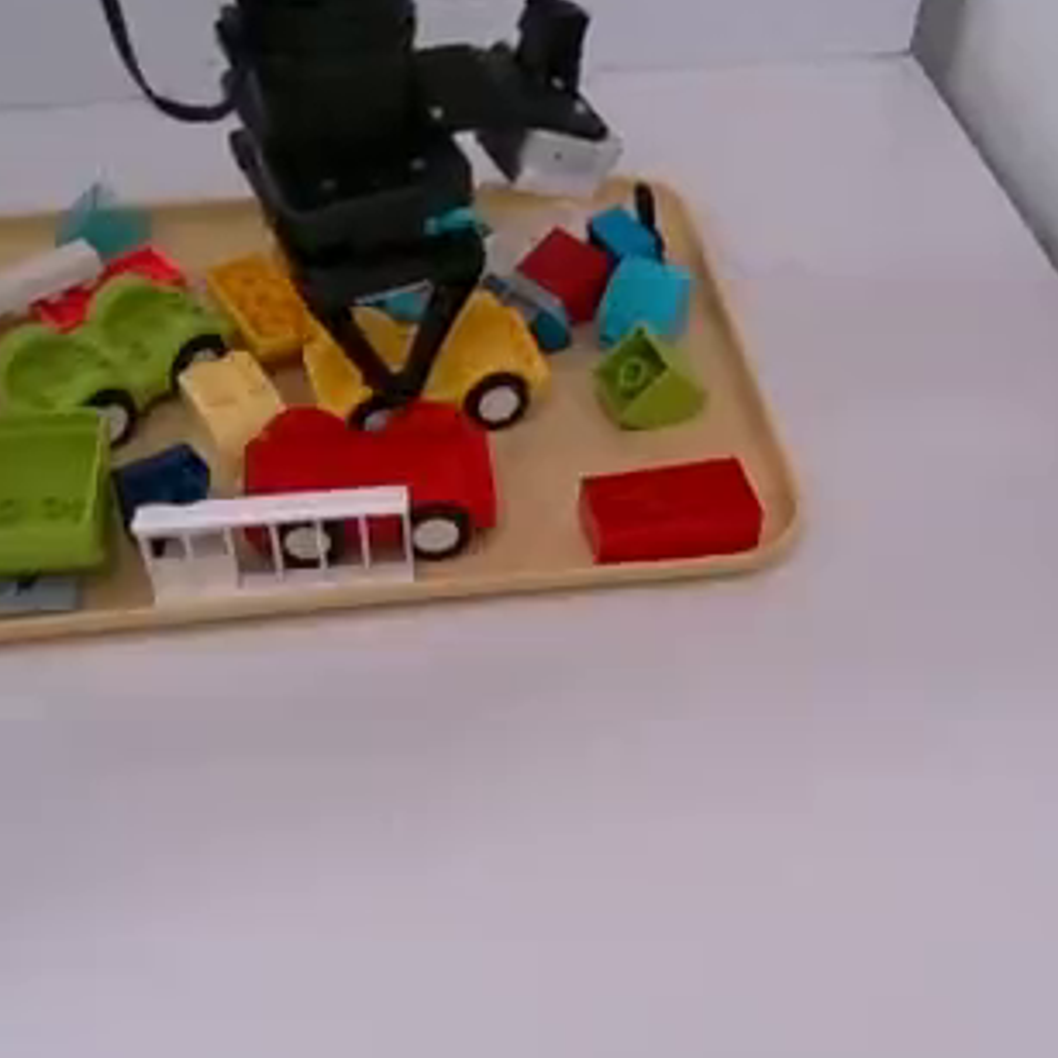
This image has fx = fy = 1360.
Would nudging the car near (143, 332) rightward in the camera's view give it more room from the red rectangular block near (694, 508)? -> no
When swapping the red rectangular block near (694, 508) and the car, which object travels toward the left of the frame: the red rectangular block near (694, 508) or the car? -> the red rectangular block
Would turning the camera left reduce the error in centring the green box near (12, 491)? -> yes
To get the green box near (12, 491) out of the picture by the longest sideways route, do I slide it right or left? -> right
